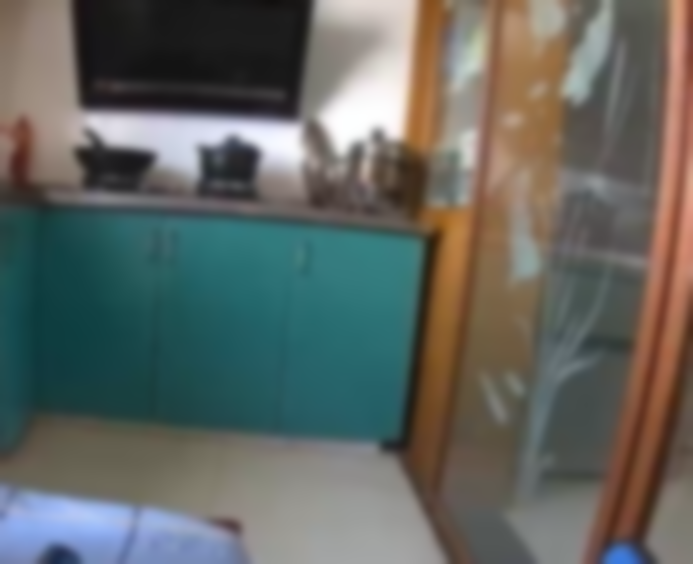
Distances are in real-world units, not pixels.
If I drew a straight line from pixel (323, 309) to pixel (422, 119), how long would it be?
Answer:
94 cm
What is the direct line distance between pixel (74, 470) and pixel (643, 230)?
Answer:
157 cm
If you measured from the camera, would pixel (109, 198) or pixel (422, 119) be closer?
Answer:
pixel (109, 198)
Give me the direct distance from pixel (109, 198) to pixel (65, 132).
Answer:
68 cm
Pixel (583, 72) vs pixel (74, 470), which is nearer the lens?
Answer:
pixel (583, 72)
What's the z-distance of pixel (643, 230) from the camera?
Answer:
80 cm
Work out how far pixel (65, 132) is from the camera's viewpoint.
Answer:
229 cm
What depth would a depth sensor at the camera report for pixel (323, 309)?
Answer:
198 cm
